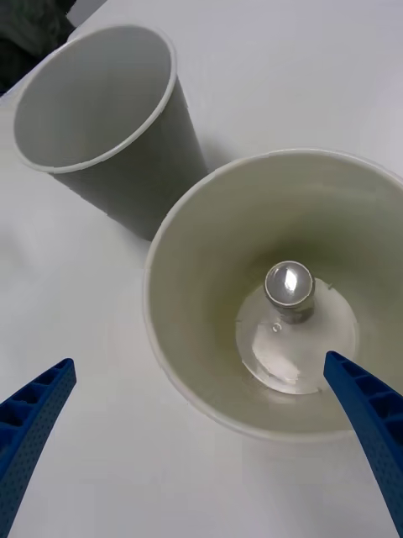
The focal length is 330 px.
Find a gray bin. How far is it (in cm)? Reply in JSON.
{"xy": [102, 108], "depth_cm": 45.3}
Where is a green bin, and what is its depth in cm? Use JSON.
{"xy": [180, 337], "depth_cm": 27.7}
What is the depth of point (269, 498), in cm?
37.2
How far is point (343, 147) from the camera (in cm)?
48.9
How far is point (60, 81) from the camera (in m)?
0.41
